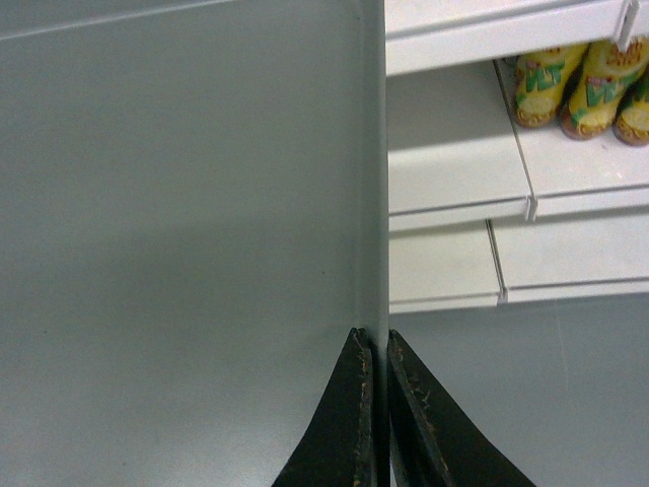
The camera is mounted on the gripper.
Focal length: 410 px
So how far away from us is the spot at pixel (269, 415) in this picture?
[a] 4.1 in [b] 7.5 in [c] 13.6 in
a
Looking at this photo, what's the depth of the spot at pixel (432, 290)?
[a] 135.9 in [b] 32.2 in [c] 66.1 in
b
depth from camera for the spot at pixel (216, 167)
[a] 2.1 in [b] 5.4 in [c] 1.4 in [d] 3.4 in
b
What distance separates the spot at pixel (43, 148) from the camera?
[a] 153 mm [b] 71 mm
a
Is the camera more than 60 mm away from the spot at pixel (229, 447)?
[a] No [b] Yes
b
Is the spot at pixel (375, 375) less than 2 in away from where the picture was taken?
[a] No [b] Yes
a
